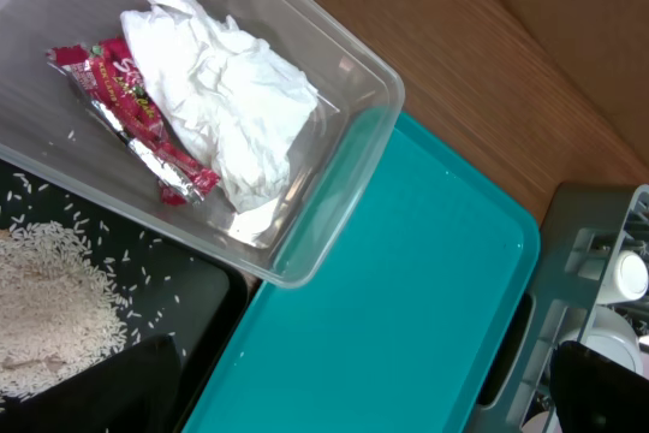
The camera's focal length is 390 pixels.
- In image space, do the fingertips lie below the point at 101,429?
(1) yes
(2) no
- 2
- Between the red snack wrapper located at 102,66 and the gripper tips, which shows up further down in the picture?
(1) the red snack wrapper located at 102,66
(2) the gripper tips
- 2
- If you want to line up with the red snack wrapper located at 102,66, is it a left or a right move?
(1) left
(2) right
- 1
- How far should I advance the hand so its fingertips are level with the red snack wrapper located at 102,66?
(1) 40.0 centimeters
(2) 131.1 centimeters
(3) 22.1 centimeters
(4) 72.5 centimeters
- 3
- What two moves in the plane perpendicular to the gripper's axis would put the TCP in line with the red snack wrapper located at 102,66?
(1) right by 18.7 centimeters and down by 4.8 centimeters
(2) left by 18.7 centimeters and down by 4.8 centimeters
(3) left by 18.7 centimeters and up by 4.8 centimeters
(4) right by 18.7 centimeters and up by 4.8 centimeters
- 3
